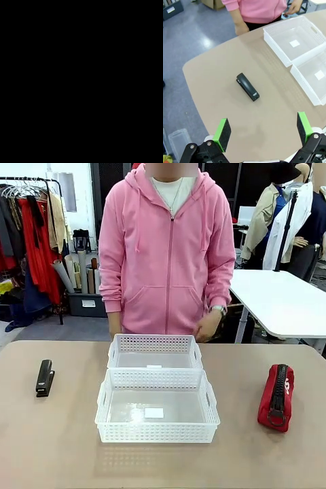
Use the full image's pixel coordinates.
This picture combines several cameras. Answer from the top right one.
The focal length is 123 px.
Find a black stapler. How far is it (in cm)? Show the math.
Position in the image: (247, 87)
Endpoints: (238, 75), (257, 98)
Span in pixels = √((257 − 238)² + (98 − 75)²) = 30 px
True span ≈ 11.6 cm
Distance = focal length × true span ÷ span in pixels = 123 × 11.6 ÷ 30 = 47.6 cm
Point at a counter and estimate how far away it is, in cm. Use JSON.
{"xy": [273, 112], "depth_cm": 47.9}
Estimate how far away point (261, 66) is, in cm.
54.9
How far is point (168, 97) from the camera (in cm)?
134.9
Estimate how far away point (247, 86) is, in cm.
46.0
